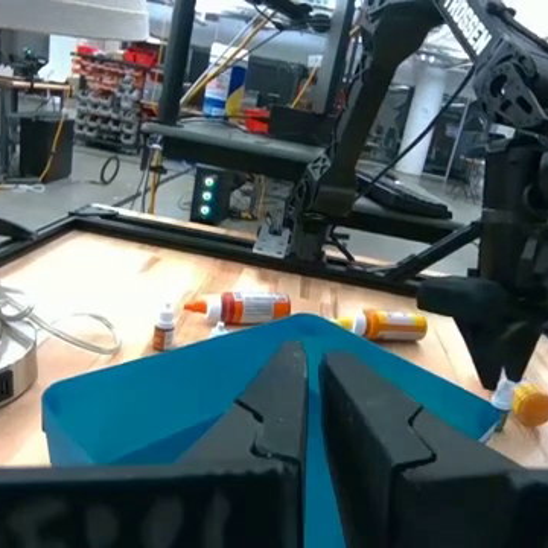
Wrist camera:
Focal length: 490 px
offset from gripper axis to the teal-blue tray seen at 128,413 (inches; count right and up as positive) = [-4, -6]
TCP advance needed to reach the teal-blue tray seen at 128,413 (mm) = 186
